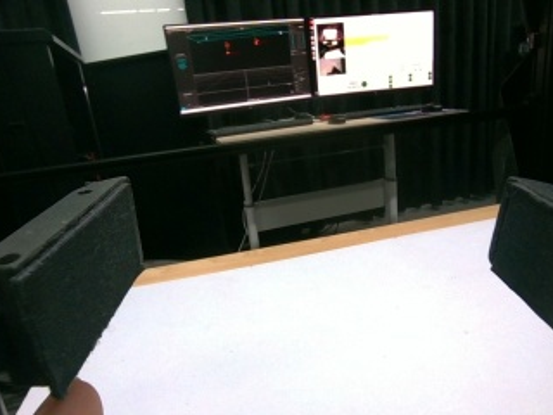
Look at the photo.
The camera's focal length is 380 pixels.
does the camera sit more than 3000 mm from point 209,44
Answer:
Nope.
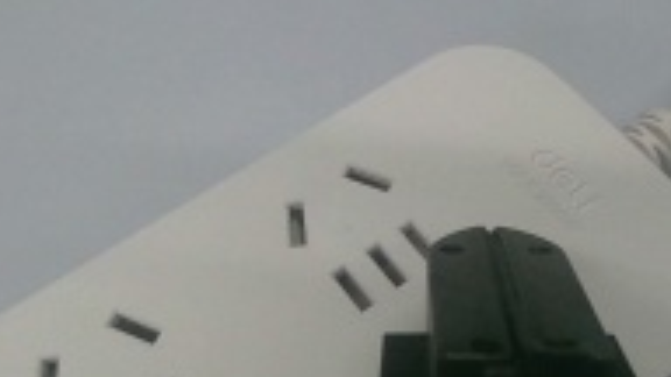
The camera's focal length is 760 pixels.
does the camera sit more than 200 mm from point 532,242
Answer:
Nope.
